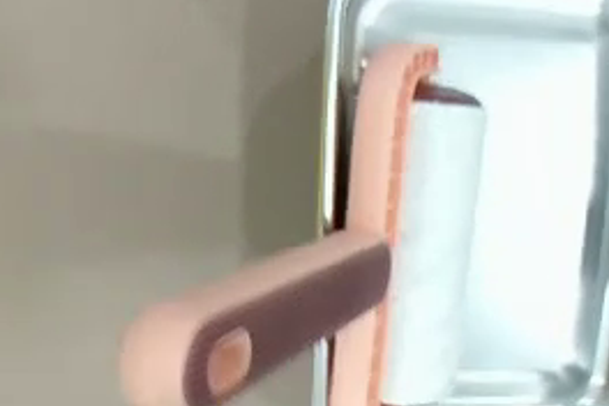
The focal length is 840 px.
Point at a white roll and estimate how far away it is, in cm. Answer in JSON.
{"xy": [448, 121], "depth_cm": 25.2}
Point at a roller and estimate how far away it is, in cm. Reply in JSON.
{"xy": [381, 284], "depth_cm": 24.5}
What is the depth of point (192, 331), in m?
0.145
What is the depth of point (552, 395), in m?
0.326
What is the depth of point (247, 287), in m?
0.169
